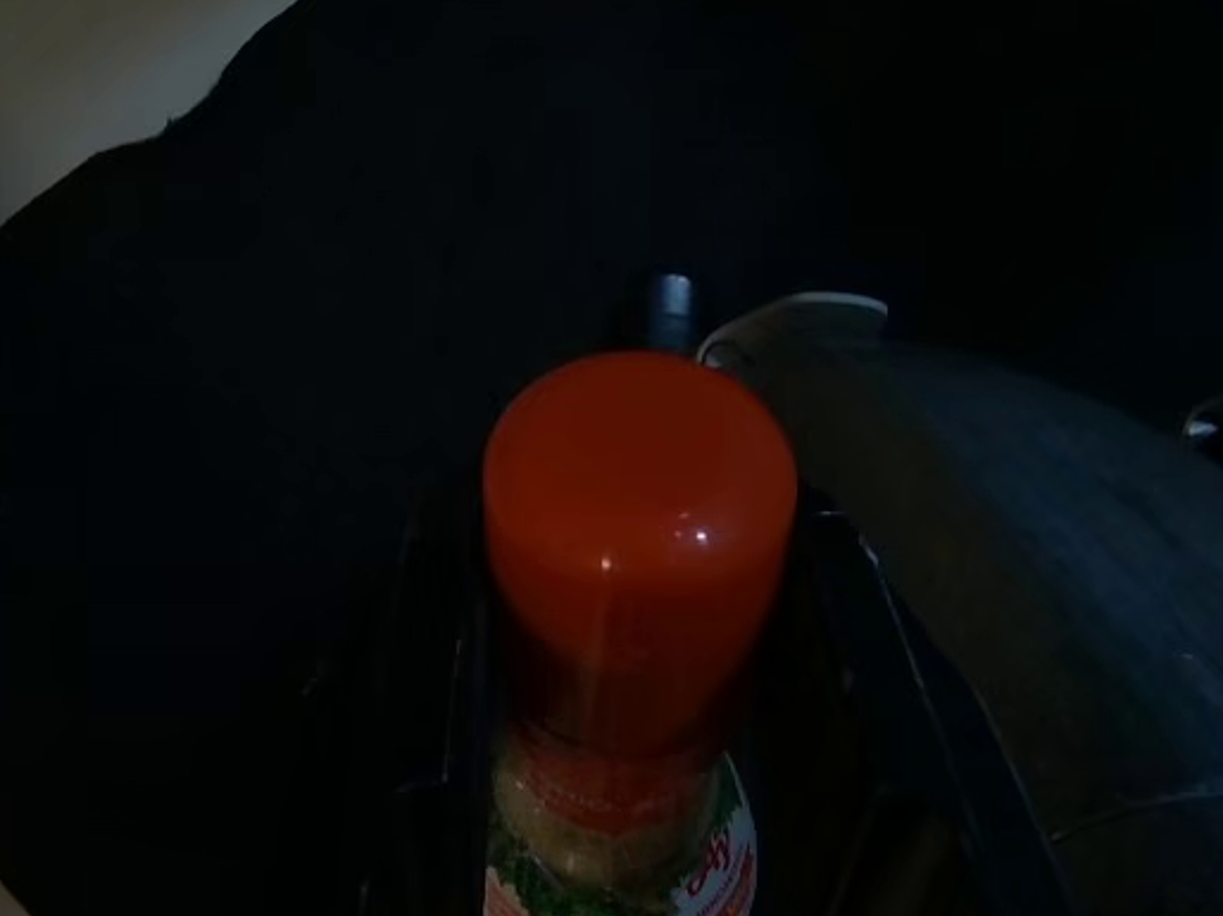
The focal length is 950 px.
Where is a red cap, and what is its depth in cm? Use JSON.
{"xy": [643, 481], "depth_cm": 7.5}
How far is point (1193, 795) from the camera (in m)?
0.08
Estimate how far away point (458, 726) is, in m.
0.07
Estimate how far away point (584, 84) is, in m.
0.53
